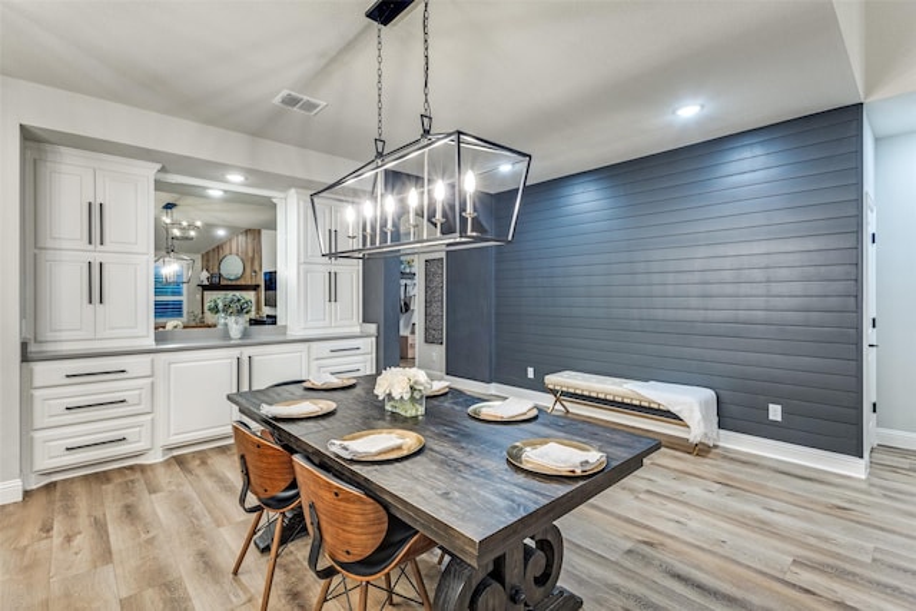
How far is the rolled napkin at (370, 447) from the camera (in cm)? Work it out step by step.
Opposite edges: (331, 451), (403, 439)
Physical size ≈ 28.6 cm
Size in pixels = √((403 - 331)² + (451 - 439)²) = 73 px
Focal length ≈ 440 px
Depth = focal length × physical size / size in pixels = 440 × 28.6 / 73 = 172.4 cm
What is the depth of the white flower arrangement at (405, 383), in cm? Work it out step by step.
Opposite edges: (375, 383), (431, 383)
Physical size ≈ 27.0 cm
Size in pixels = 431 - 375 = 56 px
Depth = focal length × physical size / size in pixels = 440 × 27.0 / 56 = 212.1 cm
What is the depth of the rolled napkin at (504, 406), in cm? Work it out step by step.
Opposite edges: (480, 414), (533, 402)
Physical size ≈ 26.9 cm
Size in pixels = √((533 - 480)² + (414 - 402)²) = 54 px
Depth = focal length × physical size / size in pixels = 440 × 26.9 / 54 = 219.2 cm
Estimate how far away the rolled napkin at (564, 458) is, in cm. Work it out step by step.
Opposite edges: (523, 451), (606, 463)
Physical size ≈ 30.0 cm
Size in pixels = √((606 - 523)² + (463 - 451)²) = 84 px
Depth = focal length × physical size / size in pixels = 440 × 30.0 / 84 = 157.1 cm
